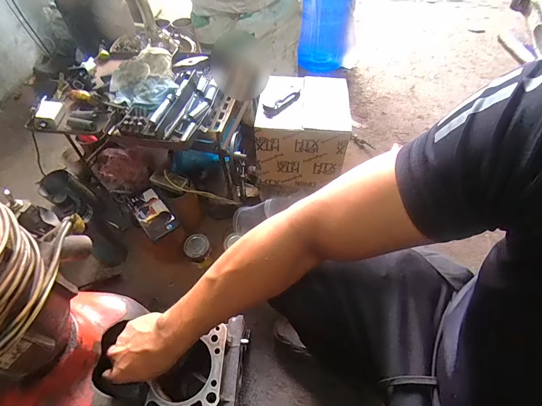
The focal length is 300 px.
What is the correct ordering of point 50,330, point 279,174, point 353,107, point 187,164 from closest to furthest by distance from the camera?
1. point 50,330
2. point 279,174
3. point 187,164
4. point 353,107

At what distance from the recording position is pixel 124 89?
29.22 inches

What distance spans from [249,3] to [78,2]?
0.481 meters

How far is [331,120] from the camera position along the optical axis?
672mm

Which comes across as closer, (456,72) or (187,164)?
(187,164)

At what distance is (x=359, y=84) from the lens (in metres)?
1.387

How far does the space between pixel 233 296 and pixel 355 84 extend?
129.0 centimetres

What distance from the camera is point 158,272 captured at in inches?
34.28

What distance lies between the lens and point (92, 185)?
3.364 feet

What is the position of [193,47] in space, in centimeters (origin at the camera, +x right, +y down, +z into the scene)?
(-28.0, -56.3, 108.9)

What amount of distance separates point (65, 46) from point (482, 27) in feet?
7.005

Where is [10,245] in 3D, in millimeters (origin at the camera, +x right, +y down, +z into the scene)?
(-206, 33, 238)

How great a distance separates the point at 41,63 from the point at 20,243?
1.658 meters

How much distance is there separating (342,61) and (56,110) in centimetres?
124.1

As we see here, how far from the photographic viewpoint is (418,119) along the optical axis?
121.2 cm

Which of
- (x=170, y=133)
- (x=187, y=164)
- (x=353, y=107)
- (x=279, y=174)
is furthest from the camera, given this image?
(x=353, y=107)

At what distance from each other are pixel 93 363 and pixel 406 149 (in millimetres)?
468

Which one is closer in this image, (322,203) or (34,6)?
(322,203)

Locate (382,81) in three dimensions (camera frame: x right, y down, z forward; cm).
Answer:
(50.6, -55.2, 136.9)

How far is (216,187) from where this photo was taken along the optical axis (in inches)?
37.51

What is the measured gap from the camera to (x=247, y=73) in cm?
91.3

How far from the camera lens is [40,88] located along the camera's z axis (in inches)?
58.63

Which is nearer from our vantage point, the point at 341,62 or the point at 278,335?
the point at 278,335
